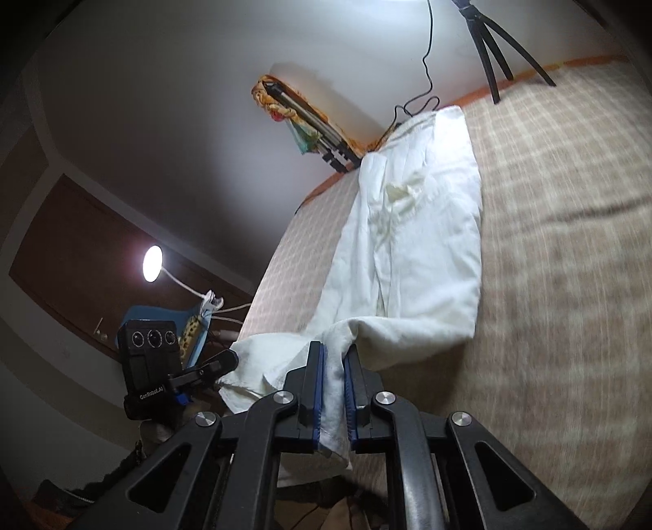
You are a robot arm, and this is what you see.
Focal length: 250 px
The small desk lamp at (153, 264) and the spot at pixel (278, 260): distance (m)? Just the number. -> 0.389
What's the z-distance of the spot at pixel (384, 295) from the camera (m)? Just the number. -> 0.257
Estimate the camera's range to the small desk lamp at (153, 264). I need it in m. Just the number. -> 0.606
Depth ordering question: the spot at pixel (310, 252) in front of the spot at pixel (295, 227) relative to the camera? -> Yes.
Work out which of the spot at pixel (311, 70) and the spot at pixel (278, 260) is closer to the camera. -> spot at pixel (311, 70)
Taking depth into account, what's the distance between the spot at pixel (377, 470) and the spot at pixel (310, 252) (m)? Just the number. -> 0.417
depth of the spot at pixel (358, 394)
I need it in m. Just the number. -> 0.081
